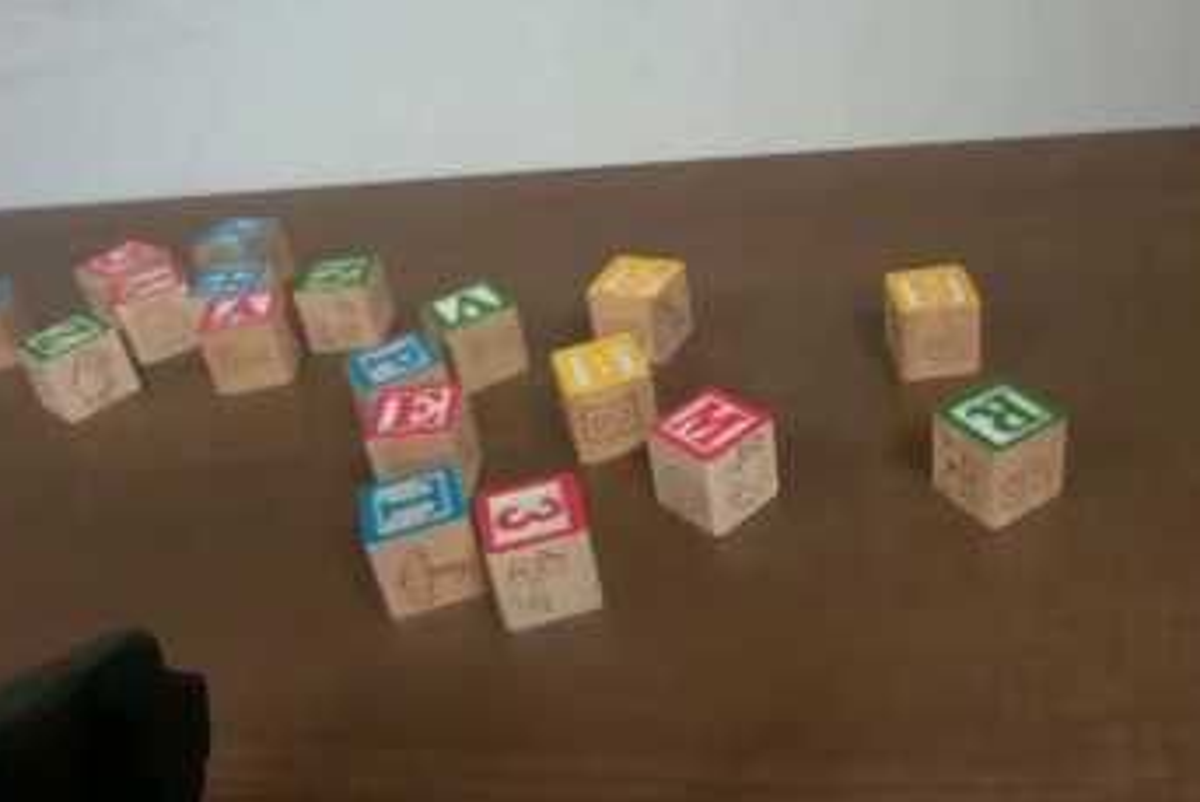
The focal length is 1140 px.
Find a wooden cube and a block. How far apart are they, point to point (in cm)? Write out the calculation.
Wooden cube: at (537, 544), depth ≈ 32.7 cm
Block: at (1002, 429), depth ≈ 34.6 cm
Gap in the image plane ≈ 14.2 cm
Depth gap = 34.6 − 32.7 = 1.9 cm
Straight-line distance = √(gap in the image plane² + depth gap²) = √(14.2² + 1.9²) = 14.3 cm
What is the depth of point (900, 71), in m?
0.60
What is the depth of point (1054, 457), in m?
0.35
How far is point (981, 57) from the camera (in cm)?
59.6
